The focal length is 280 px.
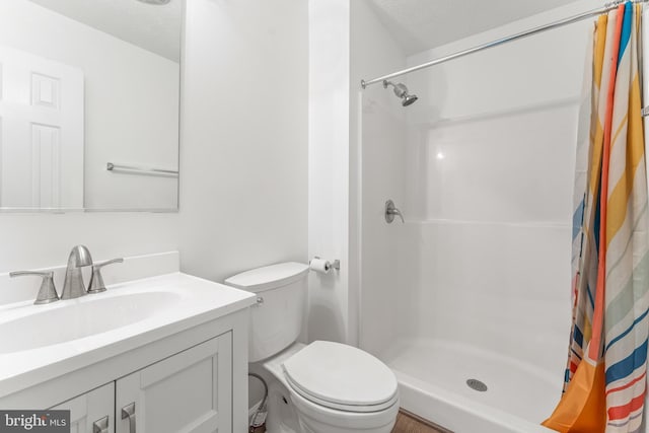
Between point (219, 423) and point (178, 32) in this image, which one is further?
point (178, 32)

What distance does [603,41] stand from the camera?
1066 mm

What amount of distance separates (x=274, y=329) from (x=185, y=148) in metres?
0.84

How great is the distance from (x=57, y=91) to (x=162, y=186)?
0.39m

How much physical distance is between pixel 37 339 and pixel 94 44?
0.91m

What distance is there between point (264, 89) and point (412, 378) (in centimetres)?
168

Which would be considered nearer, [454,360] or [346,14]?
[346,14]

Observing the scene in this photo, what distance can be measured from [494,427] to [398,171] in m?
1.52

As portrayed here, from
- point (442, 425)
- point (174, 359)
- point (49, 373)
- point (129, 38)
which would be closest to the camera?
point (49, 373)

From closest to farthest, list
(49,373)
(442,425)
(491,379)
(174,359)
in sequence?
(49,373) < (174,359) < (442,425) < (491,379)

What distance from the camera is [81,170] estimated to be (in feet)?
2.95

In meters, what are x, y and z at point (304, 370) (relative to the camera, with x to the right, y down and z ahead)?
(-0.08, 0.60, 1.09)

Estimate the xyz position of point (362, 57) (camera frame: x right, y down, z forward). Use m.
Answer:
(0.22, -0.92, 1.62)

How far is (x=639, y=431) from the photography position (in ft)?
3.11

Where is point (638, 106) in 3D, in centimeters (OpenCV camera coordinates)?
(108, -38, 96)

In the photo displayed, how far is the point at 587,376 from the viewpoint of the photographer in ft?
3.37

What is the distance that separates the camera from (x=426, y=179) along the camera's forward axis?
7.07 feet

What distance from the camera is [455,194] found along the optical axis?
6.68ft

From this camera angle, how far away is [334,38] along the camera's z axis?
1.57 metres

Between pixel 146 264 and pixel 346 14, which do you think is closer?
pixel 146 264

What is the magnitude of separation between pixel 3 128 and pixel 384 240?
176 centimetres

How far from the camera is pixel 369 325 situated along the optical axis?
1.72 m

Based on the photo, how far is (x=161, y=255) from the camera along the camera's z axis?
1062mm
